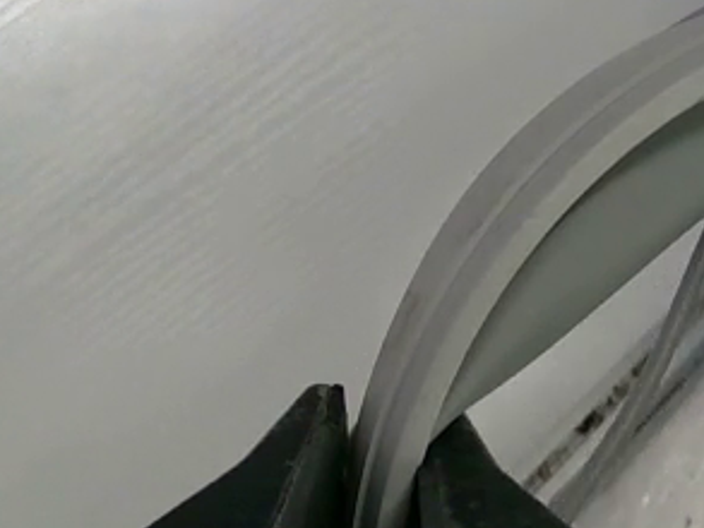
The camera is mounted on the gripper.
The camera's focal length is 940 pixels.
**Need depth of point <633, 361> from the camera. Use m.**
0.391 meters

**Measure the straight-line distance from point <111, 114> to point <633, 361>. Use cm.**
22.9 centimeters

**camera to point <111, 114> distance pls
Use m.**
0.331 meters

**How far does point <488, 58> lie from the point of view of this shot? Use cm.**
37.9 centimeters

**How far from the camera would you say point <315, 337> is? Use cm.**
34.8 centimeters

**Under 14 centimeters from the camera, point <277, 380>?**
No

